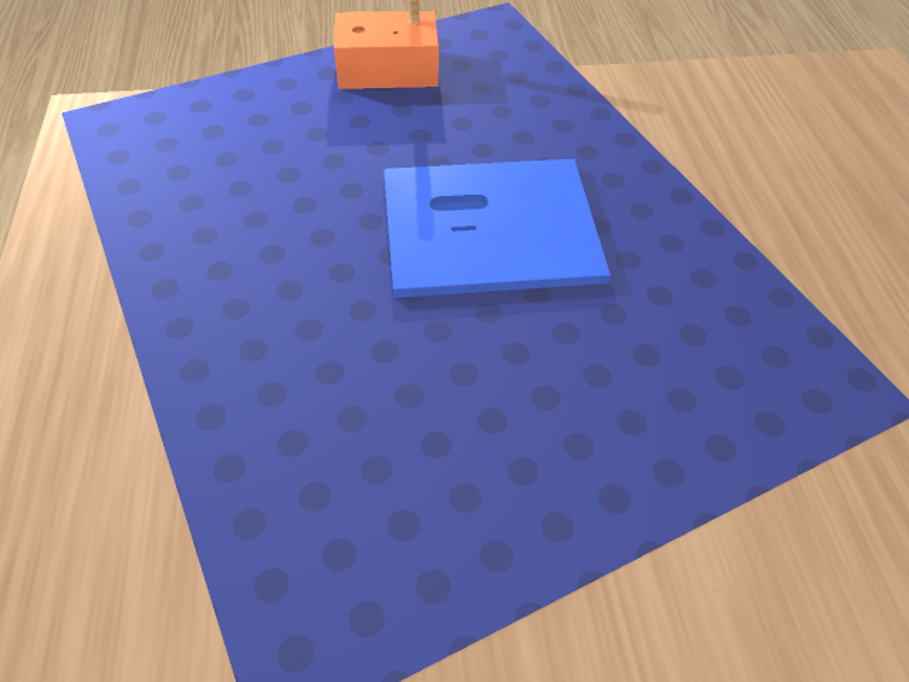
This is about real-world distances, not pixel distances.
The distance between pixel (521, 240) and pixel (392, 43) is 212 mm.
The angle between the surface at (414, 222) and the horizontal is 0°.
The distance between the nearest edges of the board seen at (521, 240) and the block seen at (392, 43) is 109 mm.
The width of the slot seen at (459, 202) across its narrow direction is 15 mm.
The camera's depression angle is 53°.
